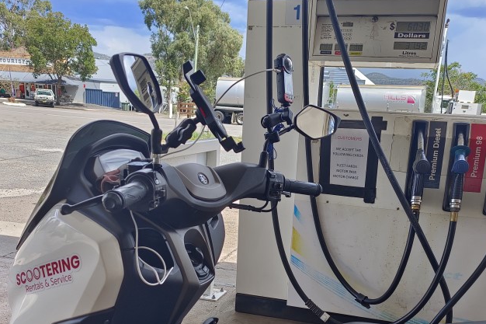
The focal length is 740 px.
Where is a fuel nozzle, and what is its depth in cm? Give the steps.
Position in the image: (457, 175)
Endpoints: (453, 220), (462, 134)
Apparent span = √((462 - 453)² + (220 - 134)²) = 86 px
Real span ≈ 31.2 cm
Depth = focal length × real span / apparent span = 740 × 31.2 / 86 = 268.5 cm
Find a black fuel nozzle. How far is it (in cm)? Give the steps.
Position in the image: (418, 173)
Endpoints: (414, 212), (421, 130)
Apparent span = √((421 - 414)² + (212 - 130)²) = 82 px
Real span ≈ 30.2 cm
Depth = focal length × real span / apparent span = 740 × 30.2 / 82 = 272.5 cm
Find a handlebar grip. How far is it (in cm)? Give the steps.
Position in the image: (124, 196)
Endpoints: (102, 204), (147, 188)
Apparent span = √((147 - 102)² + (204 - 188)²) = 48 px
Real span ≈ 10.5 cm
Depth = focal length × real span / apparent span = 740 × 10.5 / 48 = 161.9 cm
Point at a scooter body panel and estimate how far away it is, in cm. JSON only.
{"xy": [59, 278], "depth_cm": 177.9}
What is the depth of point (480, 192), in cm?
272.7
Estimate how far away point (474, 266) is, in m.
2.806
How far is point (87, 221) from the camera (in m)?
1.742
